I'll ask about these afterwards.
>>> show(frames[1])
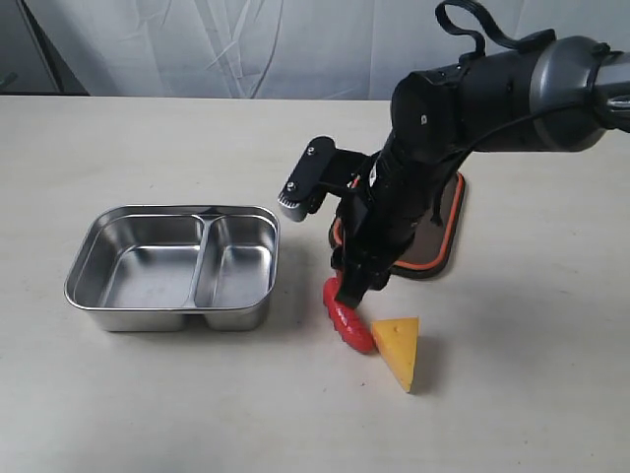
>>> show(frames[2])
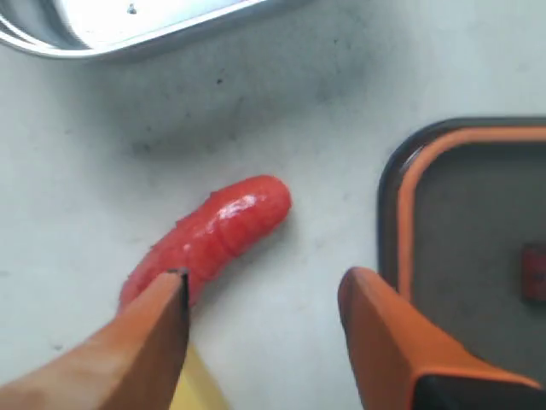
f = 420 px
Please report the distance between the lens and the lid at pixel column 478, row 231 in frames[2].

Approx. 20.5 centimetres.

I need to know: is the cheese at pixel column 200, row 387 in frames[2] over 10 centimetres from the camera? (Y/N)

Y.

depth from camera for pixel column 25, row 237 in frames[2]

Approx. 18.0 centimetres.

